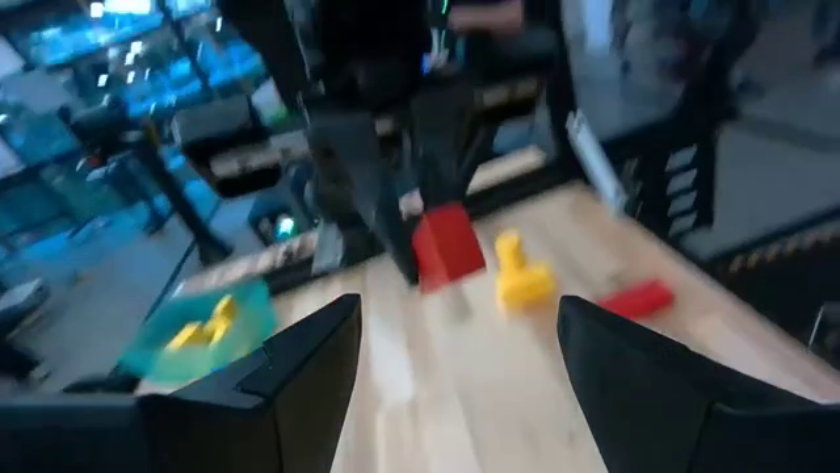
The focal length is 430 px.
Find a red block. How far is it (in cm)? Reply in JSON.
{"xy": [444, 242], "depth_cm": 14.5}
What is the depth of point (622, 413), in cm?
7.8
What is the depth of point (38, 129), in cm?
370.3
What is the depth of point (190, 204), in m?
2.88
